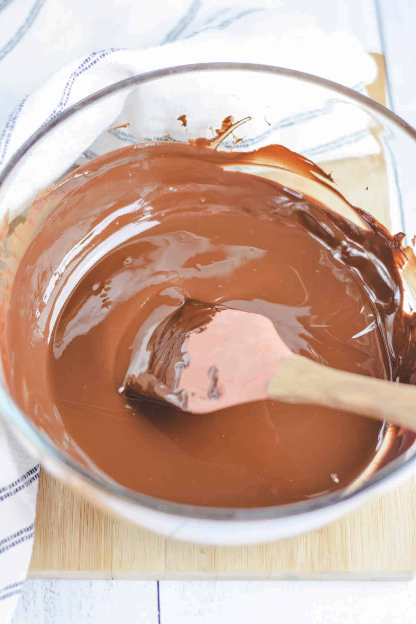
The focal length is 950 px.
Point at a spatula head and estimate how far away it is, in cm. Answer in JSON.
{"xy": [206, 358], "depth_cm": 48.1}
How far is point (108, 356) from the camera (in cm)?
49.8
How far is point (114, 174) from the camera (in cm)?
53.2
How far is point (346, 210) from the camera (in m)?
0.534
